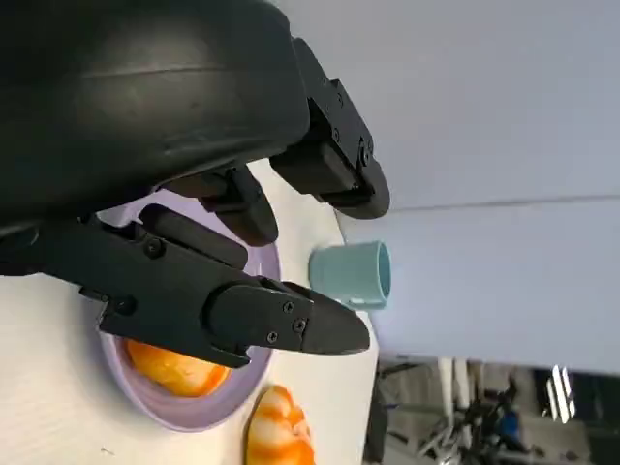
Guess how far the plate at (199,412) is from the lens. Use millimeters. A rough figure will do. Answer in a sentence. The camera is separated from the plate at (199,412) by 271 millimeters.
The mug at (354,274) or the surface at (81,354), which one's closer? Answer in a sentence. Of the surface at (81,354) and the mug at (354,274), nearest the camera position is the surface at (81,354).
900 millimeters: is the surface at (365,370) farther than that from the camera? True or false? False
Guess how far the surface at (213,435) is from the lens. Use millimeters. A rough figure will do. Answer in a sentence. The surface at (213,435) is at a depth of 303 millimeters.
